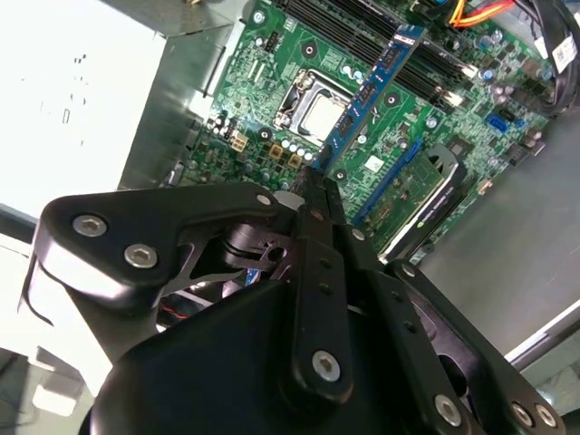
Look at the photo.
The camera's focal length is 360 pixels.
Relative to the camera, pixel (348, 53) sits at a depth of 26.7 cm.
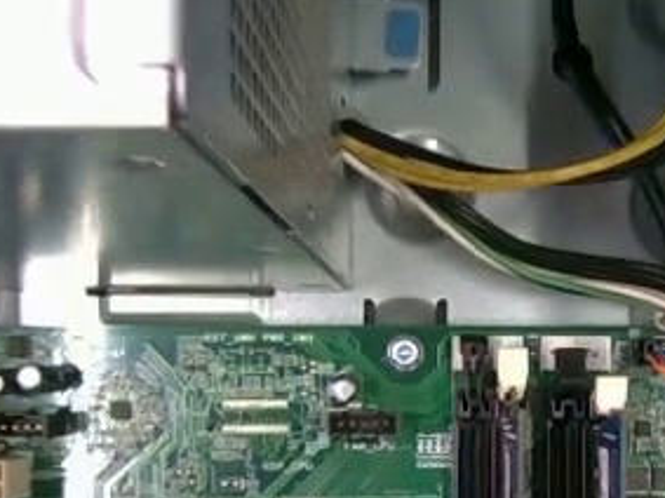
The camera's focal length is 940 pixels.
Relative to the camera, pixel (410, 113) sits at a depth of 23.3 cm.
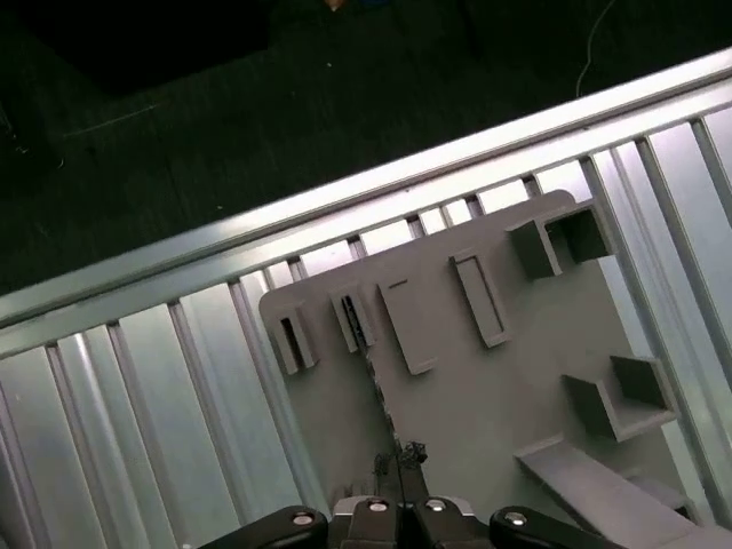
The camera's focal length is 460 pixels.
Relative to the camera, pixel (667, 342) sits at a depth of 28.7 cm.
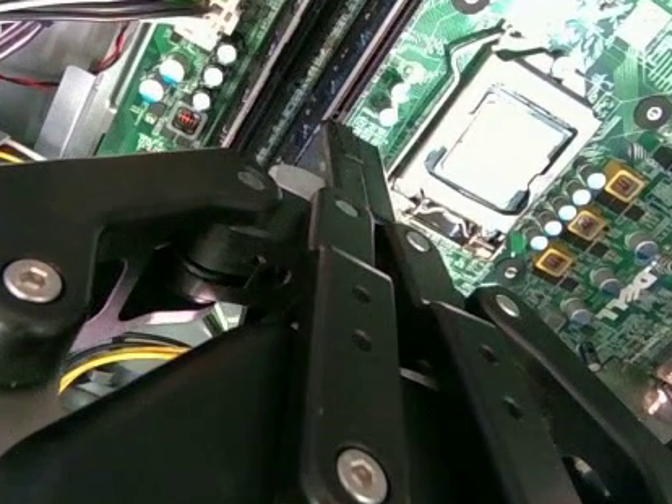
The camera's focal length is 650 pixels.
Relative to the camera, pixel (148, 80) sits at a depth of 19.9 cm.
